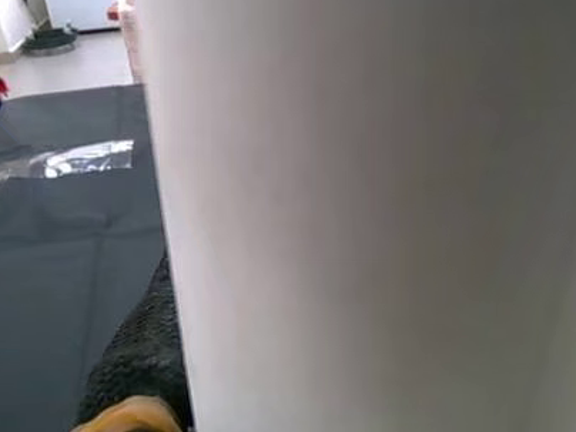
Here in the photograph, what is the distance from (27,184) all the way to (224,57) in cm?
49.6

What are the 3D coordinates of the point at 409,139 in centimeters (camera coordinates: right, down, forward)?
(0.9, -0.6, 4.3)

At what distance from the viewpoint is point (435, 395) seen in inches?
2.16

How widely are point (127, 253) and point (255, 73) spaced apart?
375 millimetres

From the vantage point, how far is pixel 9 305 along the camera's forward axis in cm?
36.2

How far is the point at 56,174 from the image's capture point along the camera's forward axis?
50.4 cm

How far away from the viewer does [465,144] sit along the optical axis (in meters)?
0.043

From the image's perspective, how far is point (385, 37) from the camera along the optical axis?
41 millimetres

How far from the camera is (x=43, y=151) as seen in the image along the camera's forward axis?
21.45 inches

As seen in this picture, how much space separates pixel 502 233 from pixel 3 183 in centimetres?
52.2

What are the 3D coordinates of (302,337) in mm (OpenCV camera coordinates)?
(1, 11, 53)

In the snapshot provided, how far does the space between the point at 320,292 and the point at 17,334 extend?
1.109 ft

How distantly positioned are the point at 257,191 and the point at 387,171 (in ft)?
0.036

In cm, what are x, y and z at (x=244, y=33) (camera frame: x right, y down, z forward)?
(-0.3, -1.4, 4.3)

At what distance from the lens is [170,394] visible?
6.9 cm

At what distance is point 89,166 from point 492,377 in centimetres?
50.3

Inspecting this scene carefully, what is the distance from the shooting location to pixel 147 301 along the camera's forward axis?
87 mm

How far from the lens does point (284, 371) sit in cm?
5.6
